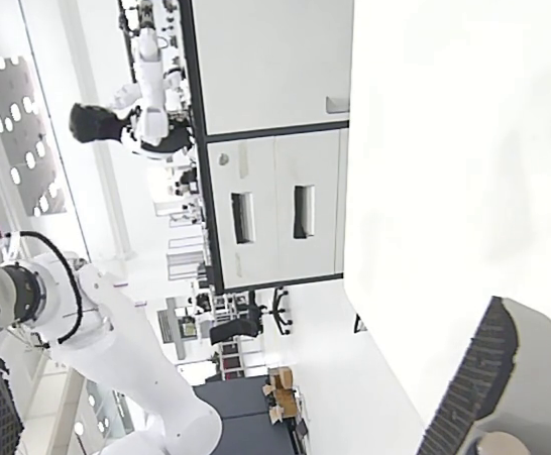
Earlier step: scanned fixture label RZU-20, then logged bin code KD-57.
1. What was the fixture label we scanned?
The scanned fixture label was RZU-20.
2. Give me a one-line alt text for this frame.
Sideways wrist-camera view of a bright lab with a white robot arm, a humanoid-looking robot, a cabinet and a blank white surface.
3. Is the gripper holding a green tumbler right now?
No, there's no green tumbler in view.
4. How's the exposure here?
Very bright, with washed-out whites.
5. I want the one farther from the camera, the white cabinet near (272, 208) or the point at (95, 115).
Probably the point at (95, 115).
